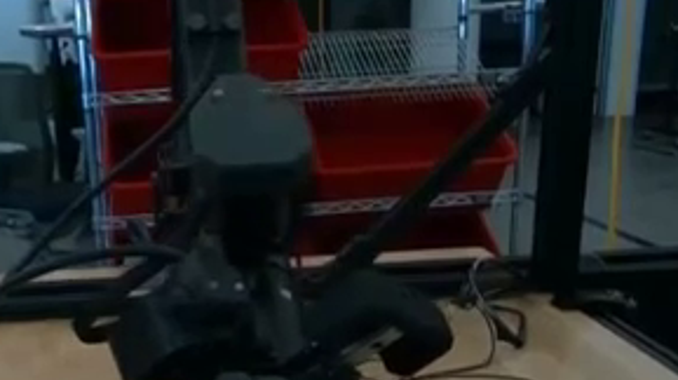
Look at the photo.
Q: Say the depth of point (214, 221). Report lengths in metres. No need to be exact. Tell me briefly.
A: The distance from the camera to point (214, 221) is 0.4 m.
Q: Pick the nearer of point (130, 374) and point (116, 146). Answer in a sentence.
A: In this photo, of point (130, 374) and point (116, 146), the one closer to the camera is point (130, 374).
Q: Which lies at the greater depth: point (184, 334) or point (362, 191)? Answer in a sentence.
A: Given point (184, 334) and point (362, 191), the farther one from the lens is point (362, 191).
